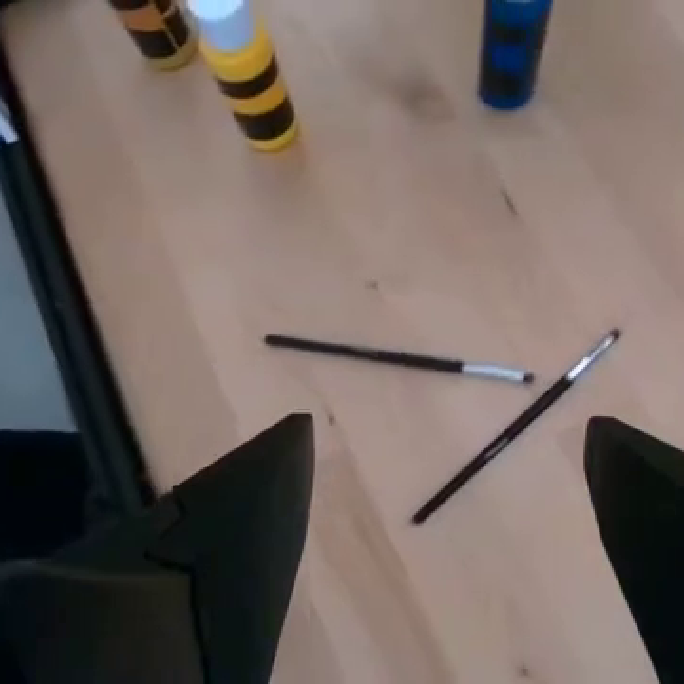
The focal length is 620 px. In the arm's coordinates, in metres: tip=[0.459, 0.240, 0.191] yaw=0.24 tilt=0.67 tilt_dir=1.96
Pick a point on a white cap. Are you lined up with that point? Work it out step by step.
White cap: at (234, 31)
Going straight down, the gripper lands at: (465, 496)
Gap right in the image ~ -0.100 m
Gap up in the image ~ 0.203 m
Image right, in the arm's axes = (cos(yaw), sin(yaw)) = (cos(0.24), sin(0.24)) = (0.971, 0.238)
Image up, in the arm's axes = (-sin(yaw), cos(yaw)) = (-0.238, 0.971)
Move = gap right * image right + gap up * image up = -0.100 * (0.971, 0.238) + 0.203 * (-0.238, 0.971) = (-0.145, 0.173) m
Target = tip + move = (0.459, 0.240) + (-0.145, 0.173) = (0.314, 0.413) m
Distance to move = sqrt((-0.145)**2 + 0.173**2) = 0.226 m
Lined up (within 0.02 m)? 0.226 >= 0.02, so no
